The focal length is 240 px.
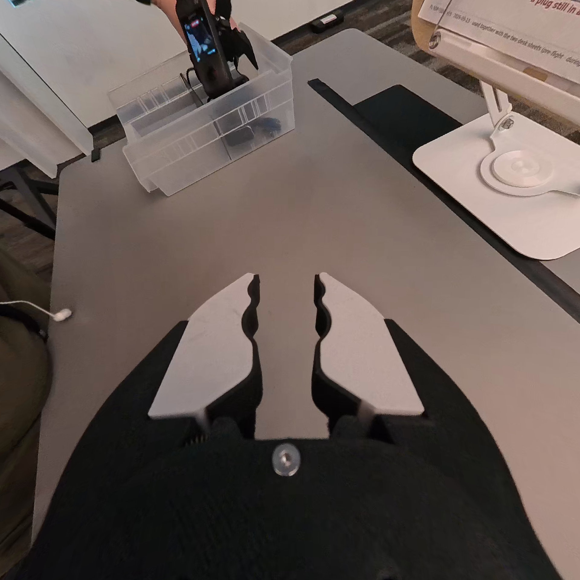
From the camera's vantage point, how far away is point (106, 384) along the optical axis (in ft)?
0.993

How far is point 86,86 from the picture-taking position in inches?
78.04

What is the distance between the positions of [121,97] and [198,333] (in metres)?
0.593

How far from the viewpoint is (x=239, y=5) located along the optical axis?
1.972m

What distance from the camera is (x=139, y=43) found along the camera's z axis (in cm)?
191.8

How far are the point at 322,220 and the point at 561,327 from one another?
0.277 m

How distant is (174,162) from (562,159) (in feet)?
1.749

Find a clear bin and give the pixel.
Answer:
[204,141]

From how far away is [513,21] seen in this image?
0.626 feet

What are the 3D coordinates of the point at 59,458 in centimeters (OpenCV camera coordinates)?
(-26.0, 19.0, 27.4)

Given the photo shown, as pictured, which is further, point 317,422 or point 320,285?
point 317,422

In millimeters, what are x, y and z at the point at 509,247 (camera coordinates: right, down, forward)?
(249, -49, 277)

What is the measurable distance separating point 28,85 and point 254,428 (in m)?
2.716

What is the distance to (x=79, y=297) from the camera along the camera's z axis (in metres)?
0.375

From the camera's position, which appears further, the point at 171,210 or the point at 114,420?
the point at 171,210

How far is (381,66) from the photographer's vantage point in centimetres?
48.0

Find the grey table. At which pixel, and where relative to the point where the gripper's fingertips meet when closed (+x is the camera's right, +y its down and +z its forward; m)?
[282, 219], offset (-0.010, -0.097, 0.216)

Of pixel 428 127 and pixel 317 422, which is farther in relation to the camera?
pixel 428 127

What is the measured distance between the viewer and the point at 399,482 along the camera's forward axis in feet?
0.153
